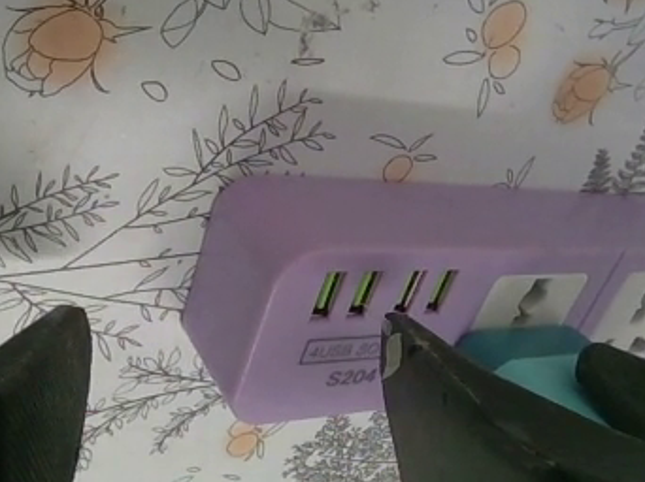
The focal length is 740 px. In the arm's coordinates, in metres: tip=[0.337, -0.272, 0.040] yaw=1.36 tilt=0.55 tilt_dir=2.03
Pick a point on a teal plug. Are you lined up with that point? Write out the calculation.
Teal plug: at (517, 364)
Where the gripper would land: (178, 251)
Offset right in the picture ≈ 0.067 m
Offset up in the picture ≈ -0.023 m
Picture right, in the arm's axes = (cos(yaw), sin(yaw)) = (cos(1.36), sin(1.36)) = (0.209, 0.978)
Picture up, in the arm's axes = (-sin(yaw), cos(yaw)) = (-0.978, 0.209)
Move = offset right · picture right + offset up · picture up = 0.067 · (0.209, 0.978) + (-0.023) · (-0.978, 0.209) = (0.036, 0.061) m
Goal = tip + move = (0.337, -0.272) + (0.036, 0.061) = (0.373, -0.211) m
Length of the move = √(0.036² + 0.061²) = 0.071 m
Lined up (within 0.02 m)? 0.071 ≥ 0.02, so no
